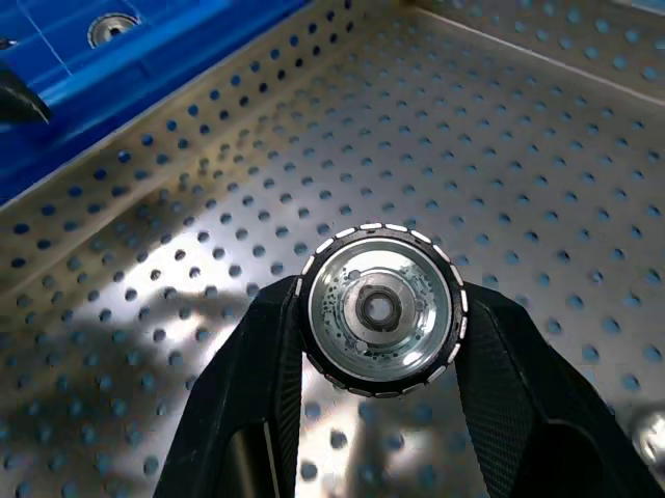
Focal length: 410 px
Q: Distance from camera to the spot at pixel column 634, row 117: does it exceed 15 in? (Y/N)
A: N
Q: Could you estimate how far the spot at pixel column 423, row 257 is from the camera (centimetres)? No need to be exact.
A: 9 cm
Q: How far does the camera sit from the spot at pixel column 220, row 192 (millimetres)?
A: 229 mm
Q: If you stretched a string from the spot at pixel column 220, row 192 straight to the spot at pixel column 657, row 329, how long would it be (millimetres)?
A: 210 mm
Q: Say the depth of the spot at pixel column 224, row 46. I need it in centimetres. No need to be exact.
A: 24 cm
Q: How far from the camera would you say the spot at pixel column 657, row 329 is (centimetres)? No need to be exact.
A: 16 cm
